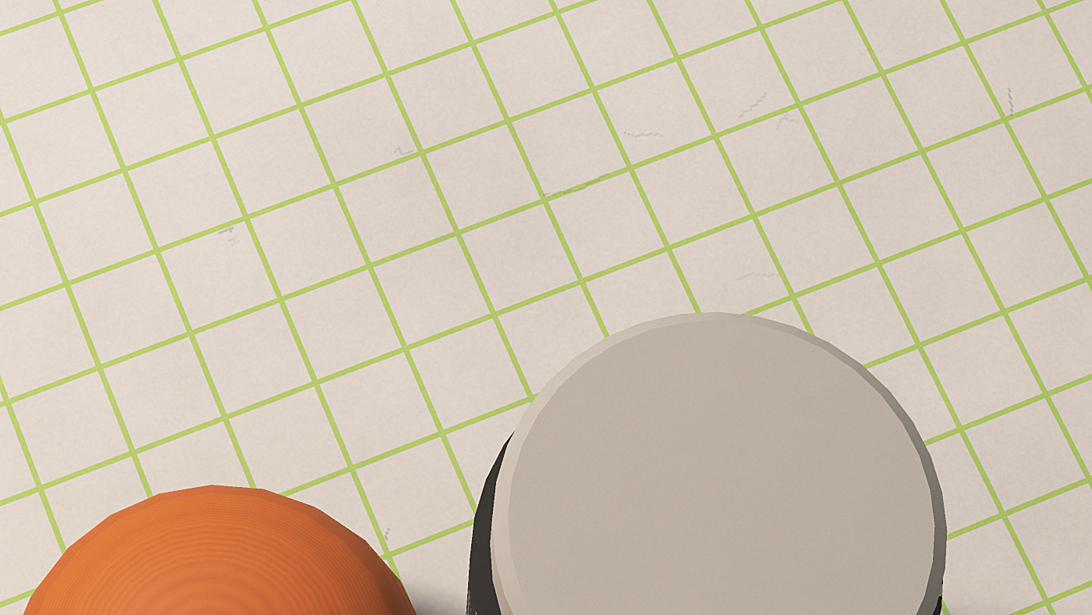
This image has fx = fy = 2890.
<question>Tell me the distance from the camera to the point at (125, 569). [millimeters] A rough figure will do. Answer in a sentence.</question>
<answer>The point at (125, 569) appears at a camera distance of 442 mm.</answer>
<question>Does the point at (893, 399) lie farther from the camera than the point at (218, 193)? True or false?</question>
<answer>false</answer>
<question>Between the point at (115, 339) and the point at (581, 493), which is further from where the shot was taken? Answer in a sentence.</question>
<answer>Given the point at (581, 493) and the point at (115, 339), the farther one from the lens is the point at (115, 339).</answer>
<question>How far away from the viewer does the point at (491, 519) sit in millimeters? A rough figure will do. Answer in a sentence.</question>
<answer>The camera depth at the point at (491, 519) is 396 mm.</answer>
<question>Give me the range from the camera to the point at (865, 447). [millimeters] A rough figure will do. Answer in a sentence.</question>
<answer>The point at (865, 447) has a depth from the camera of 383 mm.</answer>
